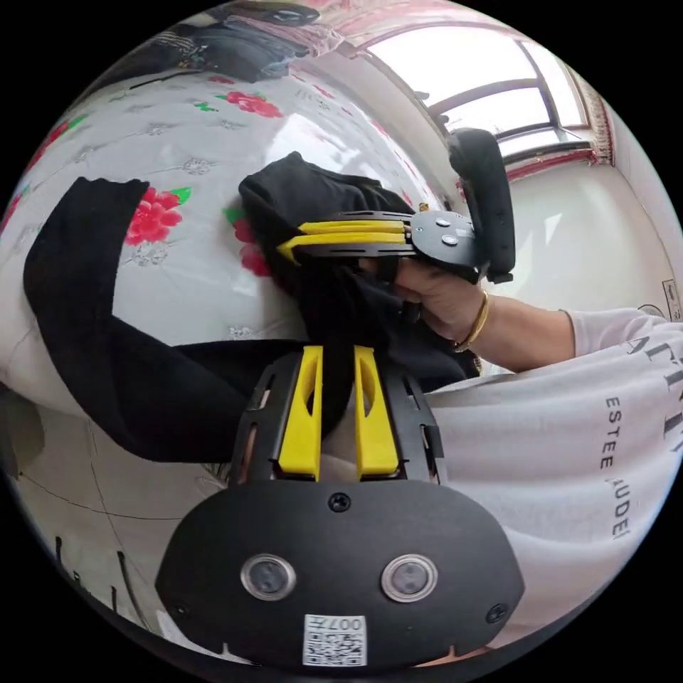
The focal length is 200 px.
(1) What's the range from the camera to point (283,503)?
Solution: 4.4 centimeters
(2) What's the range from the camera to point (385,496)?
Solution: 4.7 centimeters
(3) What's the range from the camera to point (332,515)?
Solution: 4.2 centimeters
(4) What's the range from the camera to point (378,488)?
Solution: 4.9 centimeters
